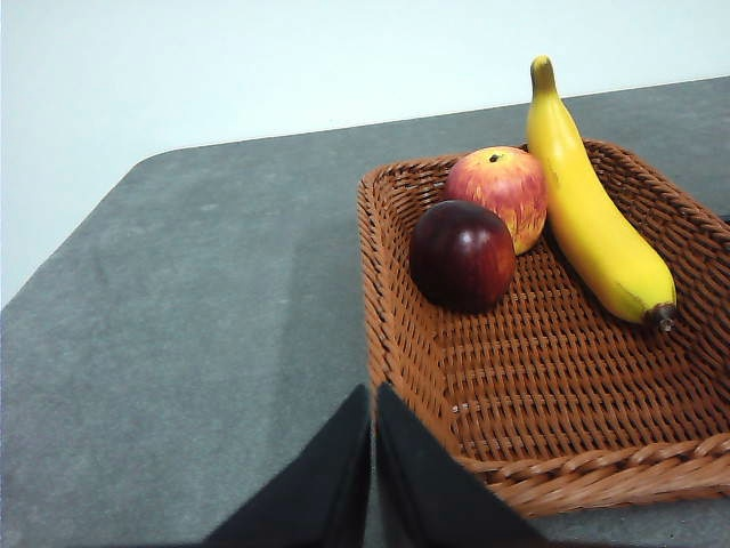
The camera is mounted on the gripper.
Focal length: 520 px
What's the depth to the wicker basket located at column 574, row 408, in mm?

252 millimetres.

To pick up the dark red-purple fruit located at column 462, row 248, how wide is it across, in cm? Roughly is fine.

6 centimetres.

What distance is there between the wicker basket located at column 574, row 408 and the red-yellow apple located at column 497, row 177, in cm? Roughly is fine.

15 centimetres.

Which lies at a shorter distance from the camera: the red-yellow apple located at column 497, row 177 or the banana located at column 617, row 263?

The banana.

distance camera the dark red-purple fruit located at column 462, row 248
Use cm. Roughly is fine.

29 centimetres.

